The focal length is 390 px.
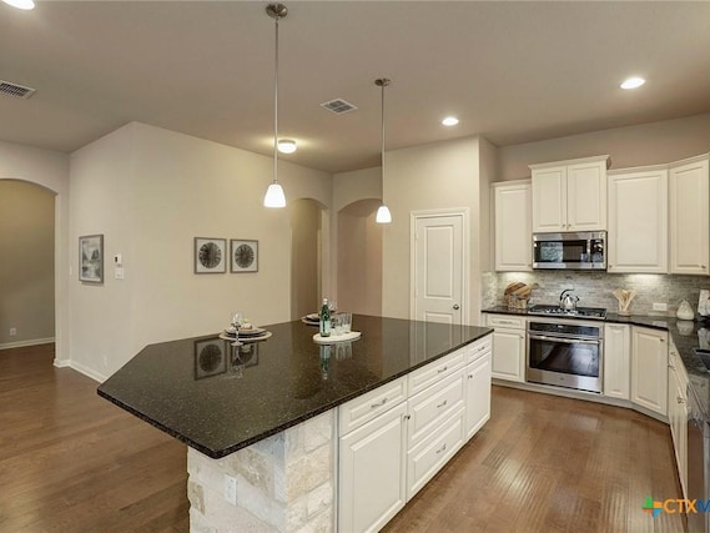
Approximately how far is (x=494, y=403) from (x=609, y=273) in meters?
2.00

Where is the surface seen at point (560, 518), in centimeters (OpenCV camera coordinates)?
(118, 145, 227)

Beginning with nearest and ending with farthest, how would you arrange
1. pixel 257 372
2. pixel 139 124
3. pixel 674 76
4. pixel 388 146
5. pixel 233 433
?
pixel 233 433 → pixel 257 372 → pixel 674 76 → pixel 139 124 → pixel 388 146

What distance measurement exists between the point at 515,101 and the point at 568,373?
9.30 feet

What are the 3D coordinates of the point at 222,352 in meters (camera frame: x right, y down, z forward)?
(-0.84, 0.54, 2.44)

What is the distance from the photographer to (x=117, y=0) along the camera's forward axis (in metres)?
2.17

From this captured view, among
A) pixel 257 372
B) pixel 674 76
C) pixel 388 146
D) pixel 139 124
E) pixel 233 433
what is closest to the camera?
pixel 233 433

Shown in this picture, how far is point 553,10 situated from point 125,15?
8.30 feet

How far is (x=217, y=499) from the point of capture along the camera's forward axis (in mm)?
1714

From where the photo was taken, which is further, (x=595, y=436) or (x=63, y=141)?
(x=63, y=141)

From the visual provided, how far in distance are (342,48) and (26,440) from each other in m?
3.96

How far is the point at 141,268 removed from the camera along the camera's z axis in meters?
4.20

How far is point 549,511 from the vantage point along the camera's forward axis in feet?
7.68

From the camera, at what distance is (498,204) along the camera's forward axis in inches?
193

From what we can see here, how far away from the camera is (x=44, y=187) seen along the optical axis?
5.16m

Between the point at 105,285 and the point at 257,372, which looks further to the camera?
the point at 105,285

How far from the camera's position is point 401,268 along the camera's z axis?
17.2ft

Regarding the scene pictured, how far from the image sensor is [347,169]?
641 centimetres

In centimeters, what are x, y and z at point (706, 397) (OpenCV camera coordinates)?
(163, 61, 184)

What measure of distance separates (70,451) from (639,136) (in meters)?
6.17

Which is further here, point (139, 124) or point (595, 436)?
point (139, 124)

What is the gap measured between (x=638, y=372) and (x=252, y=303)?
14.5 ft

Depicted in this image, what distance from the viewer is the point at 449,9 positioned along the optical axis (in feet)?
7.47
